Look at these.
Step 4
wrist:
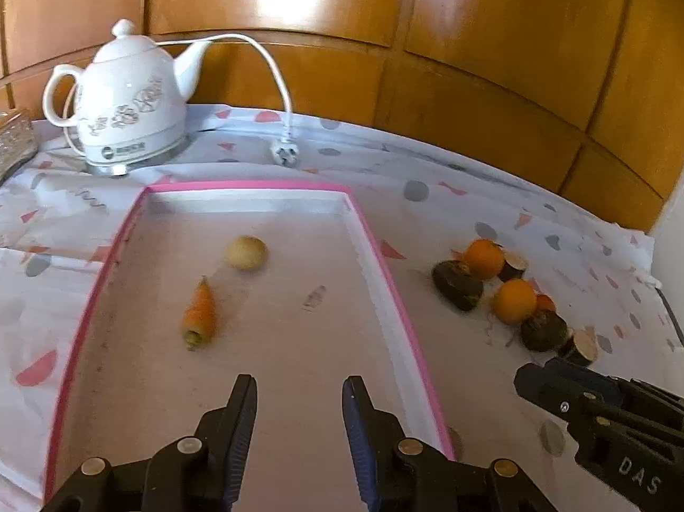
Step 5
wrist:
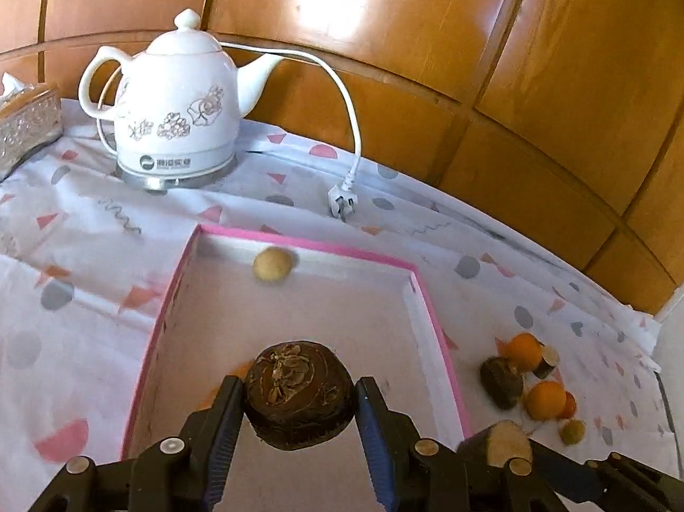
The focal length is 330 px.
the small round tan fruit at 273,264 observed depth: 0.241 m.
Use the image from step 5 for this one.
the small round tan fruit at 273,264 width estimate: 0.032 m.
